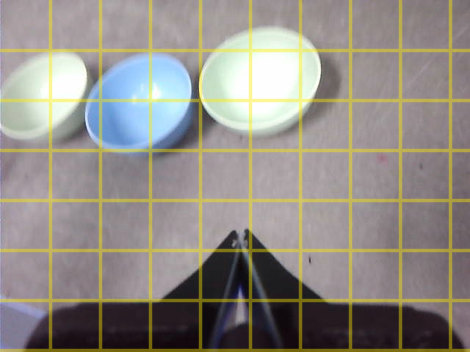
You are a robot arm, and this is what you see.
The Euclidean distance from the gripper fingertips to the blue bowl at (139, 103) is 36.2 cm.
